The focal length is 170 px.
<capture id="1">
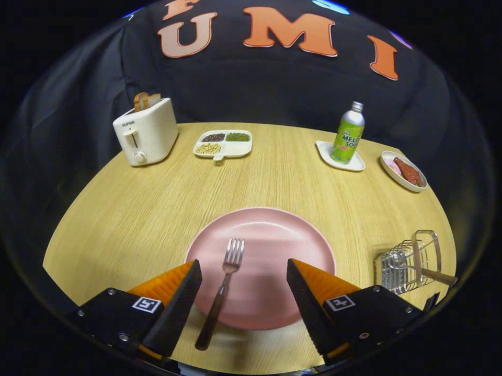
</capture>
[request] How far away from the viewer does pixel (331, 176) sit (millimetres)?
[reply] 383 mm
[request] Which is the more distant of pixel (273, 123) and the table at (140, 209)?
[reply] Pixel (273, 123)
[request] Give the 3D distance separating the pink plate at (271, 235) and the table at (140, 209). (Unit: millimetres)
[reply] 255 mm
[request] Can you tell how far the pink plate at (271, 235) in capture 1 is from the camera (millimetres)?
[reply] 253 mm
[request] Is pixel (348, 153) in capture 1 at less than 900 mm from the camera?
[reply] Yes
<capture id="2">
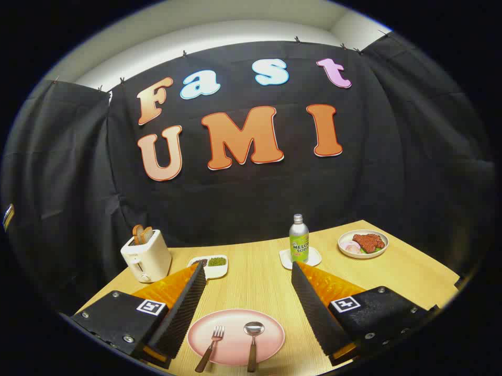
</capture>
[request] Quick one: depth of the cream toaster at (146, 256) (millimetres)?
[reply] 426 mm
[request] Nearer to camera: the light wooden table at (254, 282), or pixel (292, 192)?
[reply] The light wooden table at (254, 282)
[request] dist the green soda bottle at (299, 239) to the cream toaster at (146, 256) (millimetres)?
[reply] 481 mm
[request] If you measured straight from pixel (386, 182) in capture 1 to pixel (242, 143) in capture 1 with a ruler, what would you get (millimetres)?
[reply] 431 mm
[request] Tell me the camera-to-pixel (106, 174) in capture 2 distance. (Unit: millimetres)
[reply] 769 mm
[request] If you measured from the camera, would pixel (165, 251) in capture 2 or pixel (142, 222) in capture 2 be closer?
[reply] Pixel (165, 251) in capture 2
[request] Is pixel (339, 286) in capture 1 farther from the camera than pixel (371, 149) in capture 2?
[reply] No
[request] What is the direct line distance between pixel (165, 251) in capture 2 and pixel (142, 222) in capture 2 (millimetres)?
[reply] 435 mm
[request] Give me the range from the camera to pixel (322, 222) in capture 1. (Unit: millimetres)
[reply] 279 mm
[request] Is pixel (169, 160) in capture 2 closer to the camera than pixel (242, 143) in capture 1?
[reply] No
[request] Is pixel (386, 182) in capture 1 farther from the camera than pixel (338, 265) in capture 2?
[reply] No
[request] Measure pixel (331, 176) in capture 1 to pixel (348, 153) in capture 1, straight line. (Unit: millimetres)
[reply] 96 mm
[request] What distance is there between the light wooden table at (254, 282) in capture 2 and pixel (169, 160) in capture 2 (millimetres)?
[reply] 741 mm
